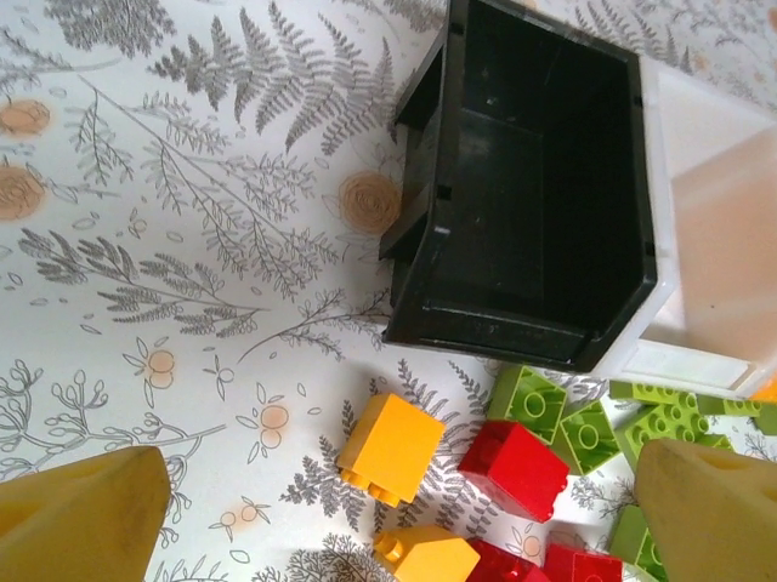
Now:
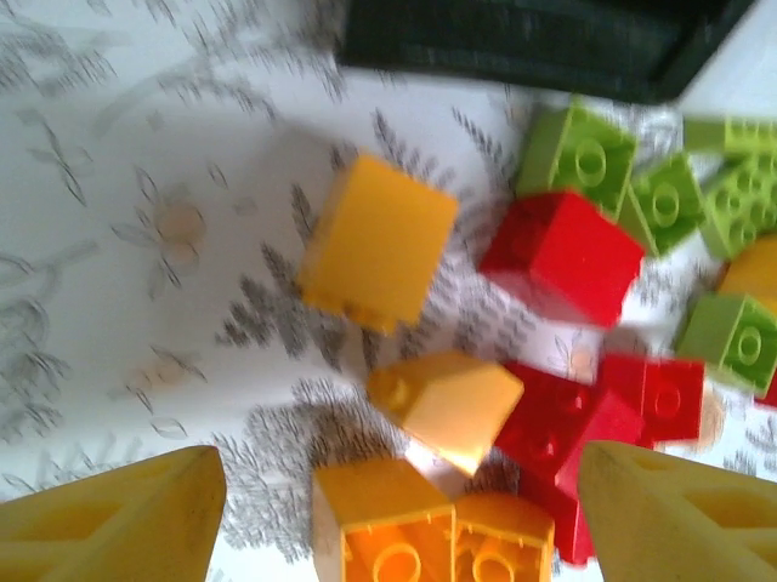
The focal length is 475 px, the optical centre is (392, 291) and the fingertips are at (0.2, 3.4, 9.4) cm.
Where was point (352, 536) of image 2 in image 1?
out of view
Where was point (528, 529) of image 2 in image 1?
out of view
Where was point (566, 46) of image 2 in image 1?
[515, 339]
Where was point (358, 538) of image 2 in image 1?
out of view
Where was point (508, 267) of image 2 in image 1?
[477, 469]
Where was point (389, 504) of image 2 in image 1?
out of view
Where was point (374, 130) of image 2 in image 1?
[398, 370]
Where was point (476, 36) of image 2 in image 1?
[462, 333]
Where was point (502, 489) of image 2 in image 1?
out of view
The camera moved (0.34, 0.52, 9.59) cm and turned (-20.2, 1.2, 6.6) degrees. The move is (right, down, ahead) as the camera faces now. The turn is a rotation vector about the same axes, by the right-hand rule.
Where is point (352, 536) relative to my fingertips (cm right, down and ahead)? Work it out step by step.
Same point in image 1: out of view, so can't triangulate
Estimated depth ≈ 12.8 cm
Right of the camera = (x − centre x) × depth ÷ focal length = (352 − 392) × 12.8 ÷ 475 = -1.1 cm
Down from the camera = (y − centre y) × depth ÷ focal length = (536 − 291) × 12.8 ÷ 475 = 6.6 cm
From the fingertips = (right, down, depth) − fingertips = (-1.1, 6.6, 12.8) − (0.2, 3.4, 9.4) = (-1.3, 3.2, 3.4) cm
Between the fingers? no
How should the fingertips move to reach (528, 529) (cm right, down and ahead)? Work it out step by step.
Same point in image 1: out of view, so can't triangulate
Estimated depth ≈ 14.9 cm
Right of the camera = (x − centre x) × depth ÷ focal length = (528 − 392) × 14.9 ÷ 475 = 4.3 cm
Down from the camera = (y − centre y) × depth ÷ focal length = (529 − 291) × 14.9 ÷ 475 = 7.5 cm
From the fingertips = (right, down, depth) − fingertips = (4.3, 7.5, 14.9) − (0.2, 3.4, 9.4) = (4.1, 4.1, 5.5) cm
Between the fingers? no
